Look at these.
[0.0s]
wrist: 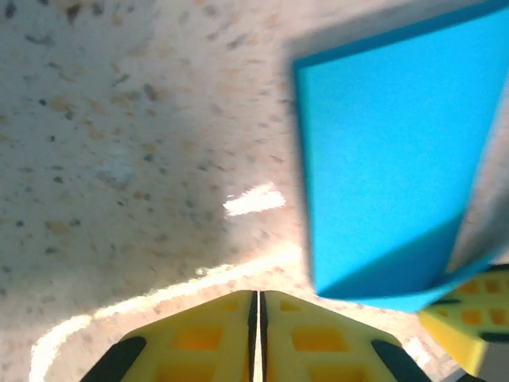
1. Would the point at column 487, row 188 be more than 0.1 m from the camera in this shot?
Yep
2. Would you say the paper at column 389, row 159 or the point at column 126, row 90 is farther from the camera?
The paper at column 389, row 159
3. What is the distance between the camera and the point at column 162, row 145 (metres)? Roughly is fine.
0.07 m
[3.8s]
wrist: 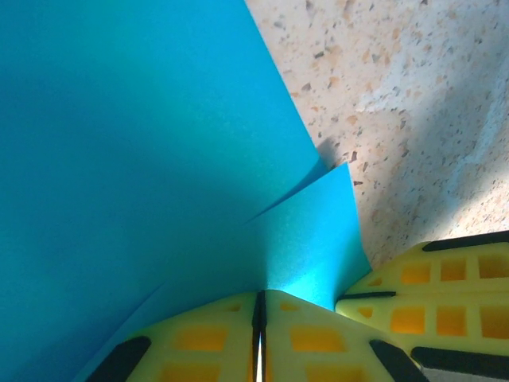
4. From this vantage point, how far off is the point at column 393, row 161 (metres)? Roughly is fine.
0.10 m
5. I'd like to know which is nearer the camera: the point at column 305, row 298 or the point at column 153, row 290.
The point at column 153, row 290
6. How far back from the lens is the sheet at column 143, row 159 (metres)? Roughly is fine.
0.06 m
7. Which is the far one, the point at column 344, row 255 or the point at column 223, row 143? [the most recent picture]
The point at column 344, row 255
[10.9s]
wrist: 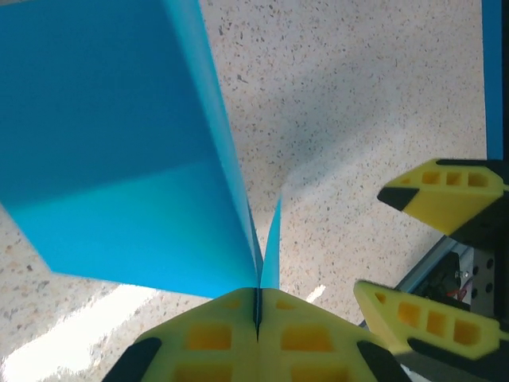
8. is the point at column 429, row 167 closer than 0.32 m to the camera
Yep
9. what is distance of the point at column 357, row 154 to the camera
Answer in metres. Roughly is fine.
0.30 m
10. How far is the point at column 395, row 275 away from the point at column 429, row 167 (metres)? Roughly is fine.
0.23 m
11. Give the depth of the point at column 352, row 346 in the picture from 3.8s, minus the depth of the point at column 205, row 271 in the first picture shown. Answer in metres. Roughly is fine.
-0.04 m
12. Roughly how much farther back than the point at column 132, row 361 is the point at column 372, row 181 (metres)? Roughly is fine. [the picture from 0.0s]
0.06 m
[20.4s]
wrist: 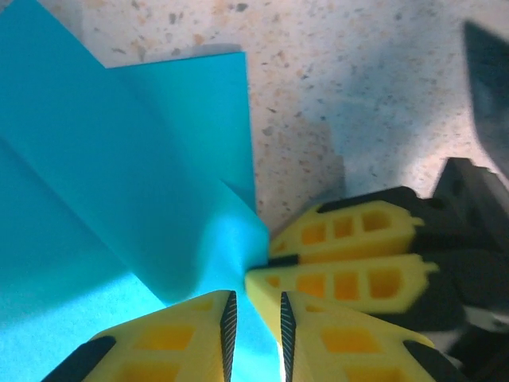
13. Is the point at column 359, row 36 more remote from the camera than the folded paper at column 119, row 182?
Yep
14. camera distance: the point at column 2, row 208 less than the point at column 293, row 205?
Yep
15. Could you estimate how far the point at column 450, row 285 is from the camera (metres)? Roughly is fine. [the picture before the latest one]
0.44 m
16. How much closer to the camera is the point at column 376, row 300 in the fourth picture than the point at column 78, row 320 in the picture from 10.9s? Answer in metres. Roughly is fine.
0.09 m
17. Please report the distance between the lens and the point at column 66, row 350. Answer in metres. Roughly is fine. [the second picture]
0.06 m
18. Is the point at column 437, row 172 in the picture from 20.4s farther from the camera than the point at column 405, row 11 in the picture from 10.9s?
Nope
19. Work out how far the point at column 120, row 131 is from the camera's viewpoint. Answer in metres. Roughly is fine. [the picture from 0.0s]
0.07 m
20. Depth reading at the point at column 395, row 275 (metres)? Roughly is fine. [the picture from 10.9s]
0.38 m
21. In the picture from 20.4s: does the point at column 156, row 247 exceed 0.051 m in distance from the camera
Yep
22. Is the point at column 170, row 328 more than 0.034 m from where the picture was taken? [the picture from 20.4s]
Yep
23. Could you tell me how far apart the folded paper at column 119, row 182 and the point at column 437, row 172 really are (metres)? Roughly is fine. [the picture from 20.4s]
0.20 m
